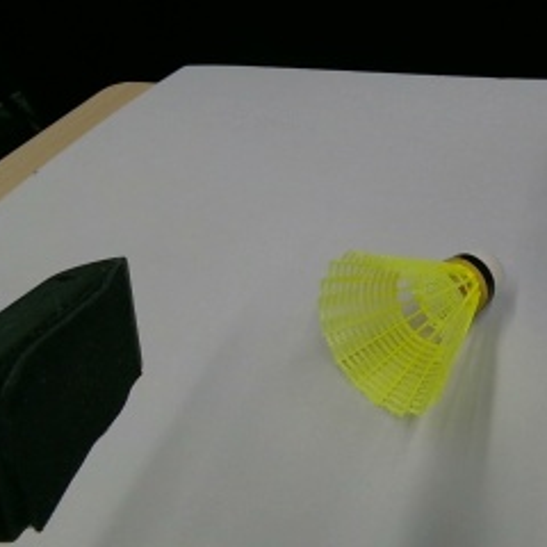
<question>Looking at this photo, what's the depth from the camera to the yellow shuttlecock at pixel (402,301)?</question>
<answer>0.226 meters.</answer>
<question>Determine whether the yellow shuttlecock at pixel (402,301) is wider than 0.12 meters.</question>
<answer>No.</answer>
